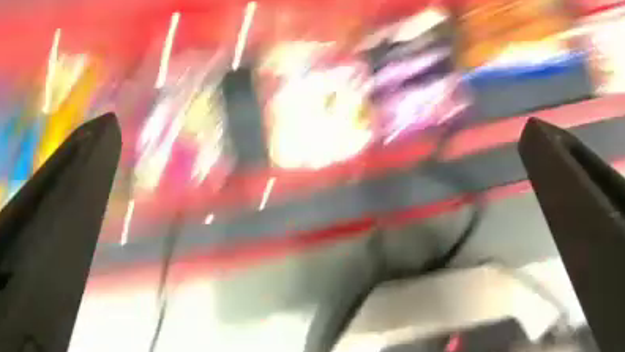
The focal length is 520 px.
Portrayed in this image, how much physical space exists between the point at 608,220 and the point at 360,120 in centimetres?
55.1

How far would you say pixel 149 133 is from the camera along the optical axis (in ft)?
1.978

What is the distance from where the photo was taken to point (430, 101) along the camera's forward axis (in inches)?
25.76

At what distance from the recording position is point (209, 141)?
0.605m

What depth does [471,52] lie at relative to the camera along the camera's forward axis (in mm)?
674

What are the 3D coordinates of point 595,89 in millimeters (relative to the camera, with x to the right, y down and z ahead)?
(370, -114, 698)

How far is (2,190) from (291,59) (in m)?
0.376

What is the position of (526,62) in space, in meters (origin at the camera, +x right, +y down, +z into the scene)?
(0.271, -0.145, 0.674)

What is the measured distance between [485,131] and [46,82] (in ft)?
1.811

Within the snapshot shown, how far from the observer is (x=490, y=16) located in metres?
0.697

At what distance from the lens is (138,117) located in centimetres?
60.6

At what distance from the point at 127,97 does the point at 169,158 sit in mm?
90

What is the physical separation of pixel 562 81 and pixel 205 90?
460 millimetres

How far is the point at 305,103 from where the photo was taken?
638 mm

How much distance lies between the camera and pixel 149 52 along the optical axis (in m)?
0.605

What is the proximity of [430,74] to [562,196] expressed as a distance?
0.568 m

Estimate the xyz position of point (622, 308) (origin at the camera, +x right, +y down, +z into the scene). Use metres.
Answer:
(0.053, 0.023, 0.094)

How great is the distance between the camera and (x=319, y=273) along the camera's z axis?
0.939 metres
